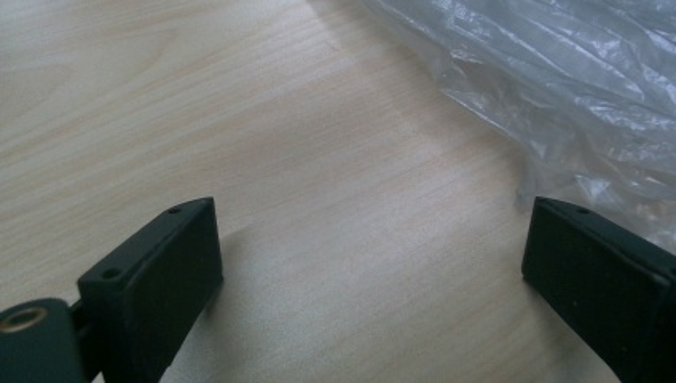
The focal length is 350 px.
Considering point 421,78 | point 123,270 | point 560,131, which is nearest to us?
point 123,270

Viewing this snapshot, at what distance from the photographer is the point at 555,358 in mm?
103

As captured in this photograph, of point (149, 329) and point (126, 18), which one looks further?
point (126, 18)

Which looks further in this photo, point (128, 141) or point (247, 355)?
point (128, 141)

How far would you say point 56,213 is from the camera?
0.12 meters

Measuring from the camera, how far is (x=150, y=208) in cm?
12.1

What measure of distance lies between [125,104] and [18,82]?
0.157 feet

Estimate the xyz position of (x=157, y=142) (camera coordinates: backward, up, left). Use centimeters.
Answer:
(-13.2, 1.9, 6.9)

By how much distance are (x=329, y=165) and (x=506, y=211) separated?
0.215ft

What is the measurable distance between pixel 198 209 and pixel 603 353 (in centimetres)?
9.5

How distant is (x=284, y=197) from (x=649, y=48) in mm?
165

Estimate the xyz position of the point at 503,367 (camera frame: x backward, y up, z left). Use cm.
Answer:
(-10.2, -5.2, -4.9)

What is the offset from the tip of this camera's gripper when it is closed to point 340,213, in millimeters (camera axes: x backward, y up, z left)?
(-8, 0, 9)

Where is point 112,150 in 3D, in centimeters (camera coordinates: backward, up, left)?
(-13.0, 1.5, 8.6)

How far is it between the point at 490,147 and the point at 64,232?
15.6 centimetres

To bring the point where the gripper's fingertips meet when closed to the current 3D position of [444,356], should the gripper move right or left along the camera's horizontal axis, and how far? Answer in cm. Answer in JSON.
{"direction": "right", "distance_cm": 2.2}

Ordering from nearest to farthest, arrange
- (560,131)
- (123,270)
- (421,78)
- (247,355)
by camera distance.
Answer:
(123,270) → (247,355) → (560,131) → (421,78)

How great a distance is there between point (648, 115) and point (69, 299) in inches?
8.32

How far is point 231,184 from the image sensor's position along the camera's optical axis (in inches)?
4.93

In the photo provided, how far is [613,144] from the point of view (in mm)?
123

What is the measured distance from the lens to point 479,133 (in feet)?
0.44

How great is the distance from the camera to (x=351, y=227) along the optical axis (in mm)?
119

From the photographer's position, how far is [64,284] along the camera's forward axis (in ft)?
0.36

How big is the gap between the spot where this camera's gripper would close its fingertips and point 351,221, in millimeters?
9

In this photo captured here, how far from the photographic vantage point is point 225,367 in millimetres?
101

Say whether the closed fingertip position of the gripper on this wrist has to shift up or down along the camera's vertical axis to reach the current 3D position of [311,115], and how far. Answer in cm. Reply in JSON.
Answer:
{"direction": "up", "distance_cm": 3.8}

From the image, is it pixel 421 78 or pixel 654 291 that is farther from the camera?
pixel 421 78
